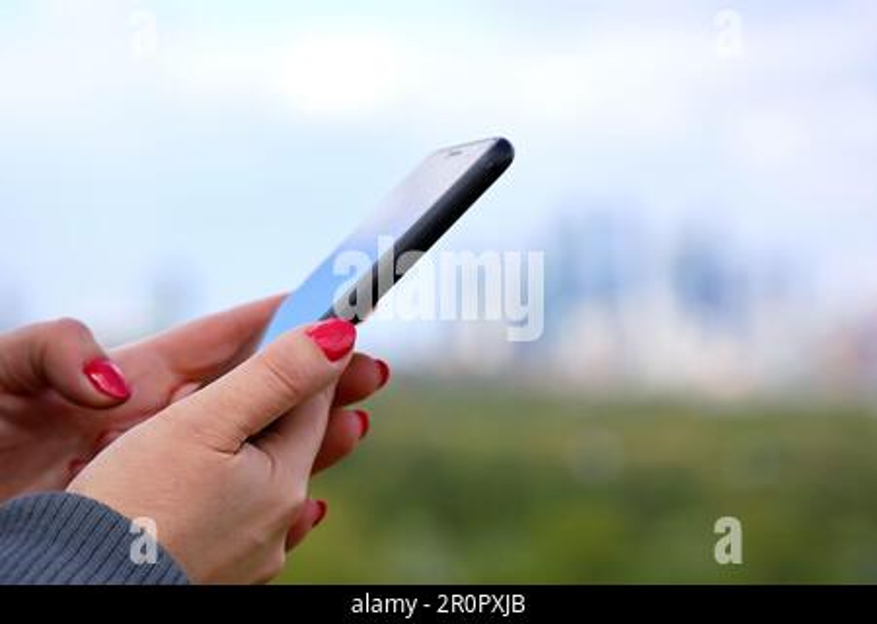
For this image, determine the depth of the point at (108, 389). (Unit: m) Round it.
0.68 meters.
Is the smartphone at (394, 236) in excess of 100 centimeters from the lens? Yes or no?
No.
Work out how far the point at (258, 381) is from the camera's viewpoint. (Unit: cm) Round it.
56 centimeters.
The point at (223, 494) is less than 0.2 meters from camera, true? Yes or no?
No.
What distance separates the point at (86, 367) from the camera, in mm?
684 millimeters.
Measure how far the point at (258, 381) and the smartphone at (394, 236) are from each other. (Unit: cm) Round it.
7 centimeters.
